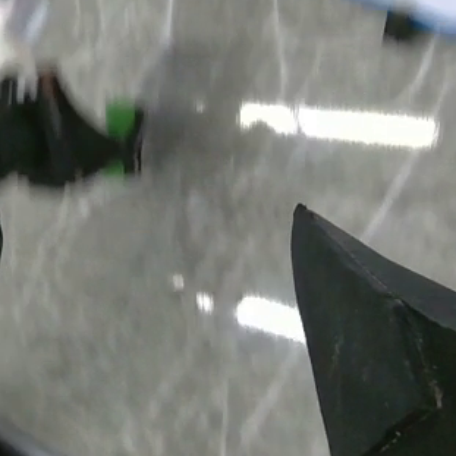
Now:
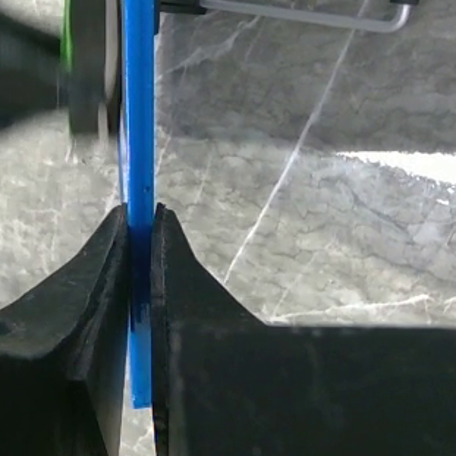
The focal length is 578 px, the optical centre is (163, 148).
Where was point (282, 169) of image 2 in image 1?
[371, 221]
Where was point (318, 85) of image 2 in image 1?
[401, 163]
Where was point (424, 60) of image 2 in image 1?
out of view
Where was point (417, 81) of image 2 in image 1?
out of view
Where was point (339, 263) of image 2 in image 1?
hidden
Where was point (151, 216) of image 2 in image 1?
on the gripper
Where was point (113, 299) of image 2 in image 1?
on the gripper
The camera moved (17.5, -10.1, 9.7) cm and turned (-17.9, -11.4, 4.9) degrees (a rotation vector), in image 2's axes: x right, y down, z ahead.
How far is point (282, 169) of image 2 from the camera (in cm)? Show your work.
Same point in image 1: (371, 221)
Lens distortion: small
Without the rotation = (371, 221) rotated by (17.9, 11.4, -4.9) degrees = (516, 11)
Parallax in x = 516 - 282 = 234 px
Pixels from centre = 516 - 163 = 353 px
Depth = (focal length × move right - pixels from centre × move ahead) / parallax = (578 × 17.5 - 353 × 9.7) / 234 = (10115 - 3424.1) / 234 = 6690.9 / 234 = 28.6 cm
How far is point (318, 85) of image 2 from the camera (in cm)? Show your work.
Same point in image 1: (401, 163)
Lens distortion: small
Without the rotation = (401, 163) rotated by (17.9, 11.4, -4.9) degrees = (560, -62)
Parallax in x = 560 - 318 = 242 px
Pixels from centre = 560 - 163 = 397 px
Depth = (focal length × move right - pixels from centre × move ahead) / parallax = (578 × 17.5 - 397 × 9.7) / 242 = (10115 - 3850.9) / 242 = 6264.1 / 242 = 25.9 cm
